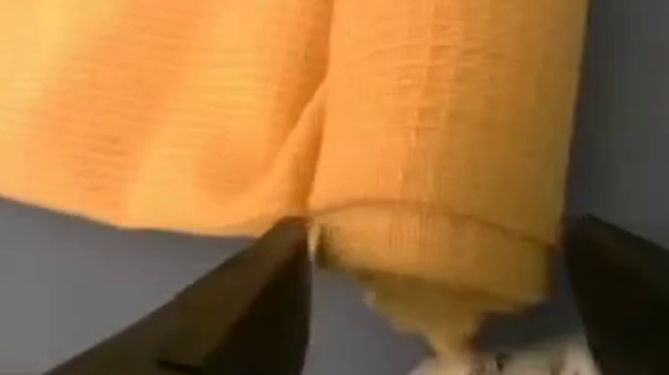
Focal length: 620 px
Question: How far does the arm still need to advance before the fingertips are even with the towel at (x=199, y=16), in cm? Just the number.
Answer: 5.9

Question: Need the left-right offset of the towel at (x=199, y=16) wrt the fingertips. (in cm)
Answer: left: 5.6

